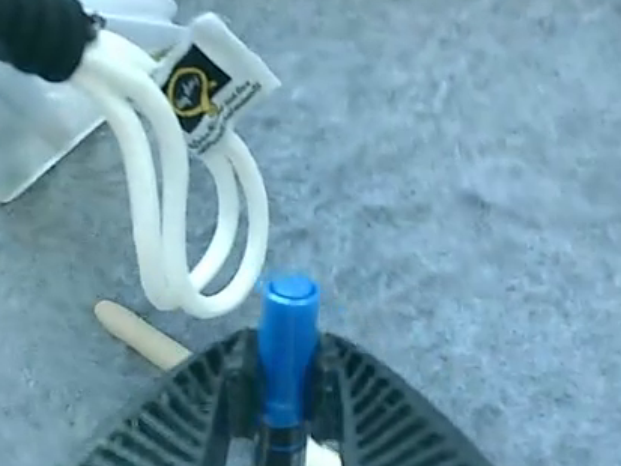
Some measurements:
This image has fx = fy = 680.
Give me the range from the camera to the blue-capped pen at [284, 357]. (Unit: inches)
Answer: Maybe 4.4in.
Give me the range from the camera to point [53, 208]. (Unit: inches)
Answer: Maybe 11.7in.
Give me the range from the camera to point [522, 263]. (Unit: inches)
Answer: Maybe 8.3in.
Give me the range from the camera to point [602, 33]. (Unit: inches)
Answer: Maybe 8.5in.
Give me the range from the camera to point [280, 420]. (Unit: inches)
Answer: Maybe 4.4in.
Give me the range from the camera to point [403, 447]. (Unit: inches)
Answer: Maybe 3.7in.
